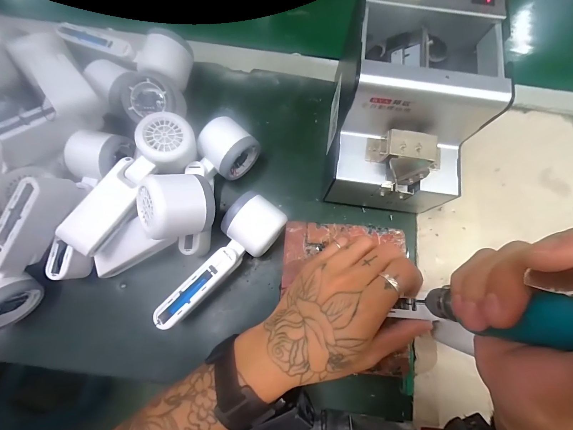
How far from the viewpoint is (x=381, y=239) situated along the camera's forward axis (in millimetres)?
286

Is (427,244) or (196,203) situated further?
(427,244)

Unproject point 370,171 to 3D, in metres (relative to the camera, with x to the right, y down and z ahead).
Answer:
(0.083, -0.043, 0.263)

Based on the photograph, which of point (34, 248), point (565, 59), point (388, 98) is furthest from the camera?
point (565, 59)

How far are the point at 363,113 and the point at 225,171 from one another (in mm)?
160

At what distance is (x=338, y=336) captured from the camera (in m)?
0.196

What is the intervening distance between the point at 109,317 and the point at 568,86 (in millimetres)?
1672

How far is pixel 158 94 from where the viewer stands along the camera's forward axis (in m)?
0.303

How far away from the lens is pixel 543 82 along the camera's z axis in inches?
44.19

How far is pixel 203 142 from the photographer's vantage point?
29.8 centimetres

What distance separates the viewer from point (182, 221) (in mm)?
231

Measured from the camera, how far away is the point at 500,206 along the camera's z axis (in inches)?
13.24

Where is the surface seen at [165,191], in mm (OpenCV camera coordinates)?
(-99, -19, 217)

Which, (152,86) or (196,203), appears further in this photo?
(152,86)

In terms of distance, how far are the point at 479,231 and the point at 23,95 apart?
0.560 m

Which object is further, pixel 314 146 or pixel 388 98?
pixel 314 146

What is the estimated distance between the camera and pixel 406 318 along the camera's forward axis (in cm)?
23.1

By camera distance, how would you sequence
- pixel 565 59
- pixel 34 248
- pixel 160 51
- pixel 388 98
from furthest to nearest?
pixel 565 59 → pixel 160 51 → pixel 34 248 → pixel 388 98

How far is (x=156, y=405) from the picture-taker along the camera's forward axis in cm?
22.7

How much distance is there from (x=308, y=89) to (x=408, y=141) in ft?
0.597

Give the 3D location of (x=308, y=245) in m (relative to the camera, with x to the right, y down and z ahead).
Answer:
(0.023, 0.033, 0.283)

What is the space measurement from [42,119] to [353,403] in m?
0.438

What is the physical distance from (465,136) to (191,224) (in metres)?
0.277
